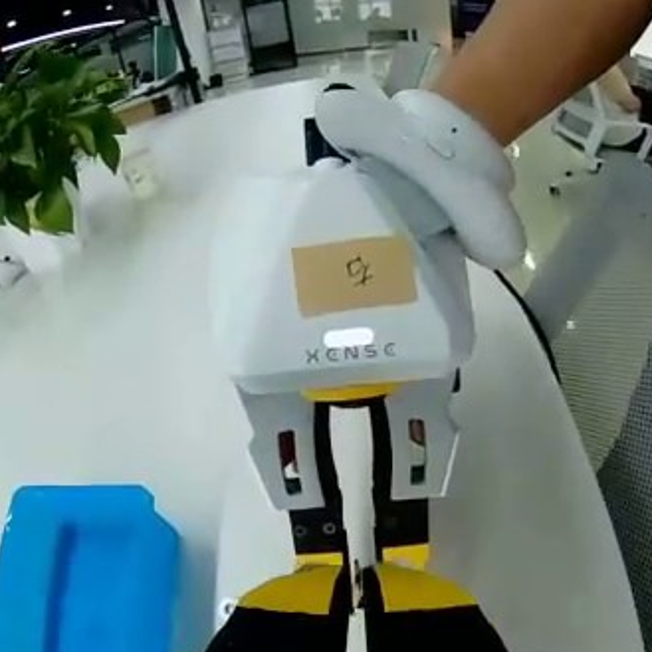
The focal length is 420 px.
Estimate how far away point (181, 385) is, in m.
0.327
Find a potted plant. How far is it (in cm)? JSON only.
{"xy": [48, 117], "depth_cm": 34.9}
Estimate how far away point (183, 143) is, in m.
0.864
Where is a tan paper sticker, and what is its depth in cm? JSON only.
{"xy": [355, 274], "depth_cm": 8.5}
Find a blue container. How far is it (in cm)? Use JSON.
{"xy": [78, 631], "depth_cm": 19.2}
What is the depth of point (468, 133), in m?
0.077
